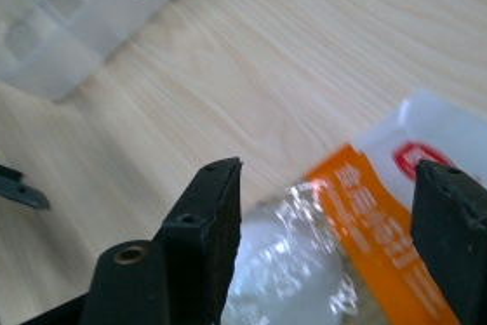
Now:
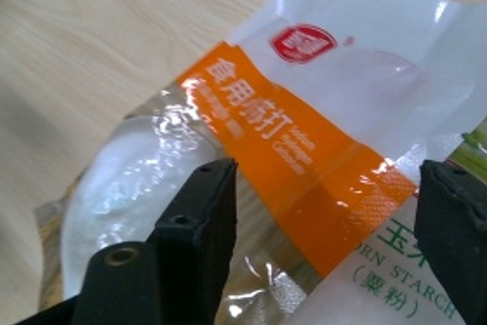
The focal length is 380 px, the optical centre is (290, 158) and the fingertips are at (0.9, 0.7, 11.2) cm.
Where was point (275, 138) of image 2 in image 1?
[406, 267]
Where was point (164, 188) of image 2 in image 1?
[288, 281]
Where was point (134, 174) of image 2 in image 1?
[263, 264]
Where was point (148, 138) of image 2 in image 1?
[277, 230]
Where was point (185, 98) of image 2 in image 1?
[312, 196]
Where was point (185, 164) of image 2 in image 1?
[310, 263]
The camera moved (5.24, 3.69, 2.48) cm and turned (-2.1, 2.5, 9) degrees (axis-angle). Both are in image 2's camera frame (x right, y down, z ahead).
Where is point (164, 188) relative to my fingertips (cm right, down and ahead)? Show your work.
In image 1: (288, 281)
Lens distortion: small
With the camera's turn undone = (288, 281) rotated by (2.1, -2.5, -9) degrees = (290, 266)
Shift in x = 290 - 164 = 126 px
Pixels from centre = 290 - 290 = 0 px
Depth = (focal length * move right - pixels from centre * move ahead) / shift = (380 * 5.24 - 0 * 2.48) / 126 = (1991.2 - 0) / 126 = 1991.2 / 126 = 15.8 cm
Right of the camera = (x - centre x) * depth / focal length = (164 - 290) * 15.8 / 380 = -5.2 cm
Down from the camera = (y - centre y) * depth / focal length = (188 - 158) * 15.8 / 380 = 1.2 cm
From the fingertips = (right, down, depth) - fingertips = (-5.2, 1.2, 15.8) - (0.9, 0.7, 11.2) = (-6.1, 0.5, 4.6) cm
Between the fingers? no
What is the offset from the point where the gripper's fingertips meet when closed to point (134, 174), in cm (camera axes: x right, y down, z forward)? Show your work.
In image 1: (263, 264)
Lens distortion: small
With the camera's turn undone = (263, 264) rotated by (2.1, -2.5, -9) degrees = (262, 254)
Shift in x = 262 - 134 = 128 px
Pixels from centre = 262 - 290 = -28 px
Depth = (focal length * move right - pixels from centre * move ahead) / shift = (380 * 5.24 - (-28) * 2.48) / 128 = (1991.2 - (-69.44)) / 128 = 2060.64 / 128 = 16.1 cm
Right of the camera = (x - centre x) * depth / focal length = (134 - 290) * 16.1 / 380 = -6.6 cm
Down from the camera = (y - centre y) * depth / focal length = (174 - 158) * 16.1 / 380 = 0.7 cm
From the fingertips = (right, down, depth) - fingertips = (-6.6, 0.7, 16.1) - (0.9, 0.7, 11.2) = (-7.5, 0.0, 4.9) cm
Between the fingers? no
